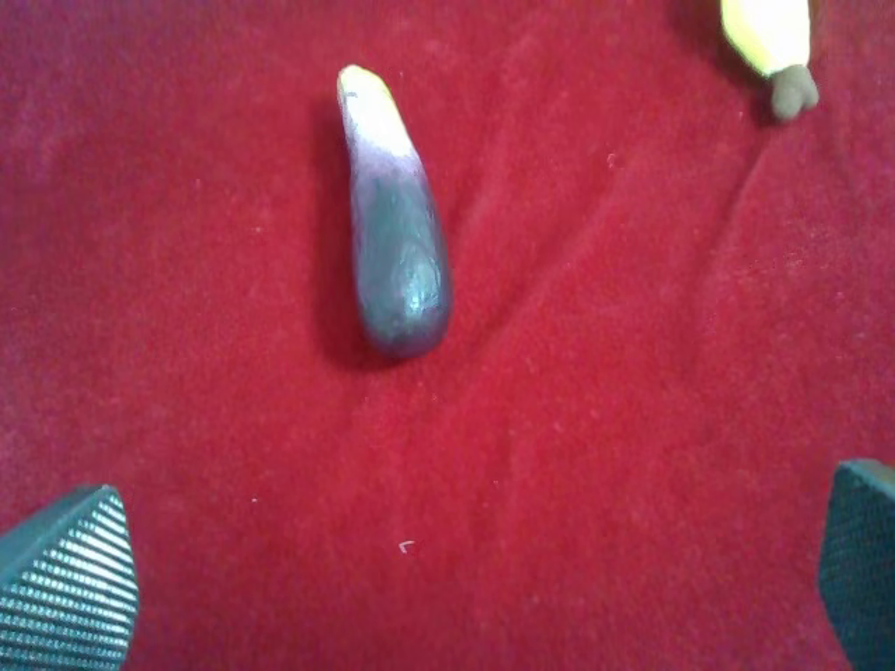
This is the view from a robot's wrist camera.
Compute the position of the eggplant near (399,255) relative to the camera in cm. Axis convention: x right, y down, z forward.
(-2.2, -3.4, 35.7)
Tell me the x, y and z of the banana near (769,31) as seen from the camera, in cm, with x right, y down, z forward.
(16.2, -15.6, 43.9)
